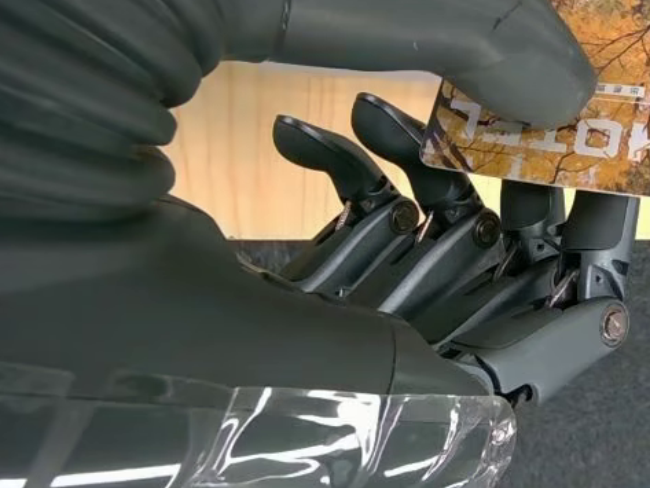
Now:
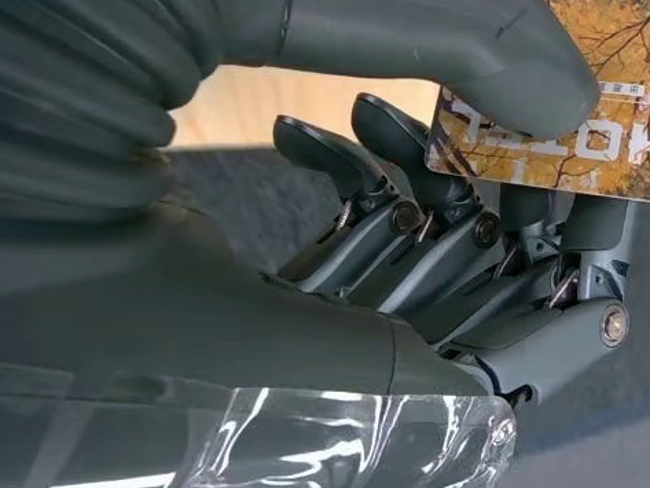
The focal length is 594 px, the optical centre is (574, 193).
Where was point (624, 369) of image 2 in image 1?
[599, 463]
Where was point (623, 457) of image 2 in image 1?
out of view
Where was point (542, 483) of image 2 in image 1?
out of view
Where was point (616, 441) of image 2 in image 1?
out of view
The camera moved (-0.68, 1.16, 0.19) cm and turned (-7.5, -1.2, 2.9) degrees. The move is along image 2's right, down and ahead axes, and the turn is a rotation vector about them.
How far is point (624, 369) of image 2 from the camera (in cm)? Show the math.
Same point in image 1: (599, 463)
Lens distortion: small
Corrected for the turn = (599, 463) rotated by (7.5, 1.2, -2.9) degrees = (621, 372)
Shift in x = 621 − 624 = -3 px, too small to triangulate
Depth by eye ≈ 143.8 cm
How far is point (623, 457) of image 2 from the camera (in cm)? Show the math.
Same point in image 1: out of view, so can't triangulate
Depth by eye ≈ 158.1 cm
